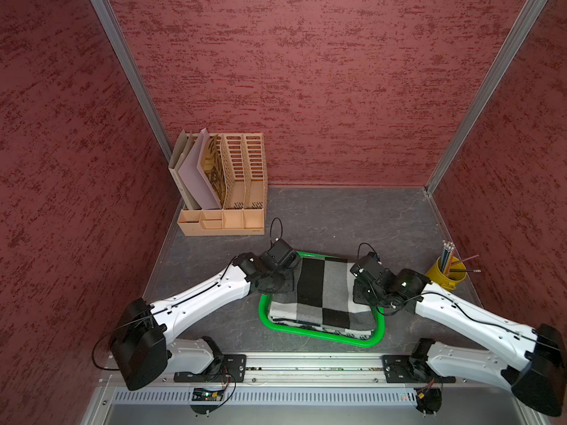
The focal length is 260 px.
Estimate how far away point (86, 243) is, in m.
0.685
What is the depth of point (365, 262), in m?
0.607
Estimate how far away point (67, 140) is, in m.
0.627
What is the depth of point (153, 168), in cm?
100.4
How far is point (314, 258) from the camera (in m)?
0.870
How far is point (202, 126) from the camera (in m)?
1.019
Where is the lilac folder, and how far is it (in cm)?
(200, 193), 104.3 cm
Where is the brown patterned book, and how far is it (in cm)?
(212, 162), 102.6 cm
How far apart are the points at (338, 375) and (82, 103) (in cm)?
102.5
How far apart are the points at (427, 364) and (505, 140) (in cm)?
73.0
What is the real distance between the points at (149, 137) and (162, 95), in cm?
16.4
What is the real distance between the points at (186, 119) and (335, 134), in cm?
59.0
